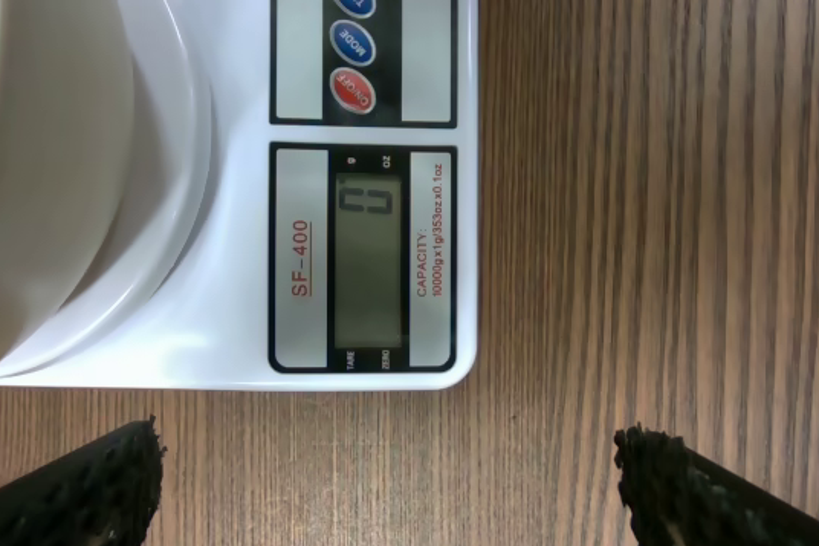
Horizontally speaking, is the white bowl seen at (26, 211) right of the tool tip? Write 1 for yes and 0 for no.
0
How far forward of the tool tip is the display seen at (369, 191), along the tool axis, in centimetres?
7.3
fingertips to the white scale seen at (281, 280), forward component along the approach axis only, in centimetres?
6.0
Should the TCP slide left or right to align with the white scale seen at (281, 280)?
left
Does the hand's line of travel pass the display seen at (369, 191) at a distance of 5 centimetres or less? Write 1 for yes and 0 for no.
1
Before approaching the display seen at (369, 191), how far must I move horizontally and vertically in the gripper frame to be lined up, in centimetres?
1.0 to the left, then 3.0 up
